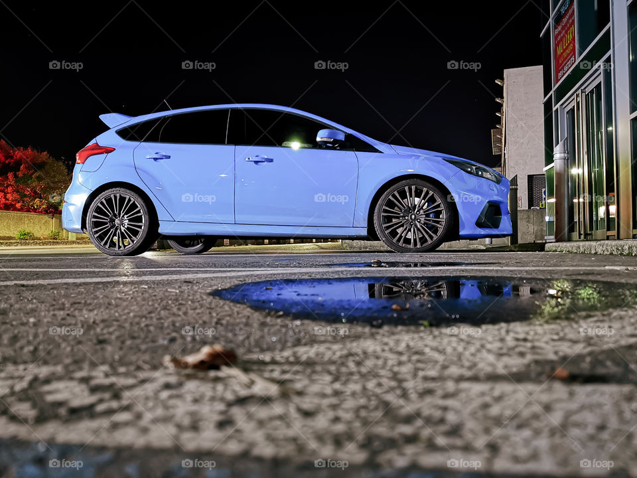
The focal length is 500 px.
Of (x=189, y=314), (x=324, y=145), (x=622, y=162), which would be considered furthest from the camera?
(x=622, y=162)

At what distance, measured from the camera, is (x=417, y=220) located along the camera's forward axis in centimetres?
568

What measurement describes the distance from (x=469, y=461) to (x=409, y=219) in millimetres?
5116

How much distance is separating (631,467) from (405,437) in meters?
0.29

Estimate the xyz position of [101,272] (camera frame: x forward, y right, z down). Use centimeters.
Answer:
(338, -147, 23)

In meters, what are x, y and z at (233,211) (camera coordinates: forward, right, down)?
(5.62, -0.96, -0.31)

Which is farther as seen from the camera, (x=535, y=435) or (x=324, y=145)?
(x=324, y=145)

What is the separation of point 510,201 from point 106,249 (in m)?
9.90

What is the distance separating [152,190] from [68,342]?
4755mm

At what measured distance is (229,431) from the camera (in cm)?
74

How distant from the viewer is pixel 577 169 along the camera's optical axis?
14242mm

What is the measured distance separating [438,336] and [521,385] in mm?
406

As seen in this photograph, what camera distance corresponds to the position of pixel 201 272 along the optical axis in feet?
10.7

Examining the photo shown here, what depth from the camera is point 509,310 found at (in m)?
1.68

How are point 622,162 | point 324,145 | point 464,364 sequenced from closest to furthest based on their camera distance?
point 464,364 → point 324,145 → point 622,162

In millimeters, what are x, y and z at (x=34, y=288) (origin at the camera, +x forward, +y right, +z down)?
(2469, -1403, 244)

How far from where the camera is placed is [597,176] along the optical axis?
12766 mm

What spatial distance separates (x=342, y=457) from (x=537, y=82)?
40.9m

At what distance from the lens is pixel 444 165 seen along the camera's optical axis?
5652 millimetres

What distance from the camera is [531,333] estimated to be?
4.29 ft

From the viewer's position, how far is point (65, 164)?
4184 cm

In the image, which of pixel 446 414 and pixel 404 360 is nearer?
pixel 446 414

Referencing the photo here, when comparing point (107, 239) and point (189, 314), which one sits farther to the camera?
point (107, 239)
